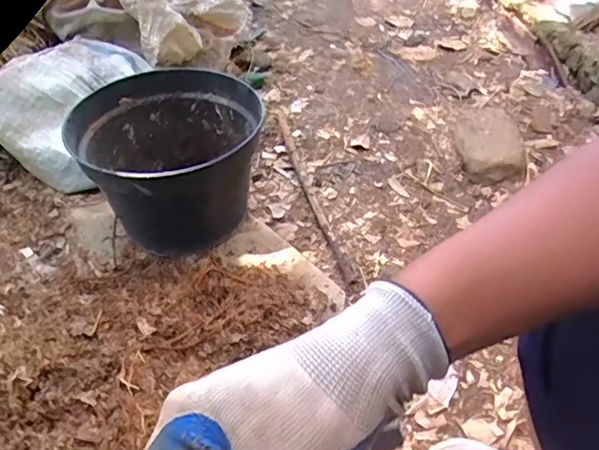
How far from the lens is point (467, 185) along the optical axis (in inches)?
40.52

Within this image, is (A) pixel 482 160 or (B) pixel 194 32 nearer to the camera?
(A) pixel 482 160

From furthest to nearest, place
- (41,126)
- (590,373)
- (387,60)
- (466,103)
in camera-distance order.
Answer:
(387,60) > (466,103) > (41,126) > (590,373)

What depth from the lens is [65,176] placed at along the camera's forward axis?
38.59 inches

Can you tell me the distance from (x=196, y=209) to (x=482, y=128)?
659 millimetres

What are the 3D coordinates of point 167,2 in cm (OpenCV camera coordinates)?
(-30.6, -51.4, 116.1)

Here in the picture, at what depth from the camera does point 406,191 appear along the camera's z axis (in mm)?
1023

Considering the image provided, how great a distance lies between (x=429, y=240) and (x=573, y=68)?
0.664m

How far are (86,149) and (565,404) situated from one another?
78.2cm

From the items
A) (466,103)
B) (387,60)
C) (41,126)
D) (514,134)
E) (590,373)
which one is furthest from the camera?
(387,60)

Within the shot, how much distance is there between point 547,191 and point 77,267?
0.820m

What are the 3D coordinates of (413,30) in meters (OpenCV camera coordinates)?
(0.337, -0.578, 1.490)

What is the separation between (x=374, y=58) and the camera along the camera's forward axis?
1366 millimetres

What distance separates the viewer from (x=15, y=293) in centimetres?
83.1

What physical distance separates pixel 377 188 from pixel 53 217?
633mm

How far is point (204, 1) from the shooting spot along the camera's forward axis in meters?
1.218

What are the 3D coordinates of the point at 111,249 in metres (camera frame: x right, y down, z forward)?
(-0.342, 0.044, 0.910)

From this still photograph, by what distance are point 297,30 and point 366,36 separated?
0.202 metres

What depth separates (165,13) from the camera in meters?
1.132

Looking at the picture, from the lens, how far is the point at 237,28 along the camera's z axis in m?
1.248

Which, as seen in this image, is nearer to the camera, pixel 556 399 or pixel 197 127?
pixel 556 399

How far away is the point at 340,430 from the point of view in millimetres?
197

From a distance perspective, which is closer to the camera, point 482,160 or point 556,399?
point 556,399
